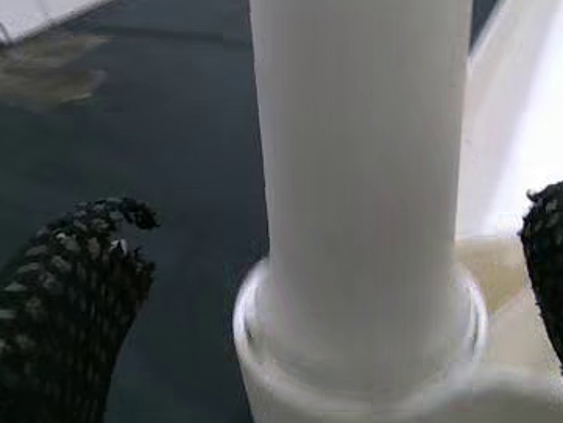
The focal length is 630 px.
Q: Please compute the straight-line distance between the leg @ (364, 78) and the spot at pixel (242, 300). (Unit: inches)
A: 2.8in or so.
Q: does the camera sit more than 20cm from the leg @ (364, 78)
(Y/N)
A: N
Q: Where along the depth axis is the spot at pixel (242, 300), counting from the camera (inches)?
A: Depth: 6.1in.
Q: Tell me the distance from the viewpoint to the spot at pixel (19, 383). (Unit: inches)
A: I'd estimate 2.5in.
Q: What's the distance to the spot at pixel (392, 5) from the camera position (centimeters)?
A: Its depth is about 10.0cm.
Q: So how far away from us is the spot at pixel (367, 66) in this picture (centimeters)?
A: I'd say 10.5cm.
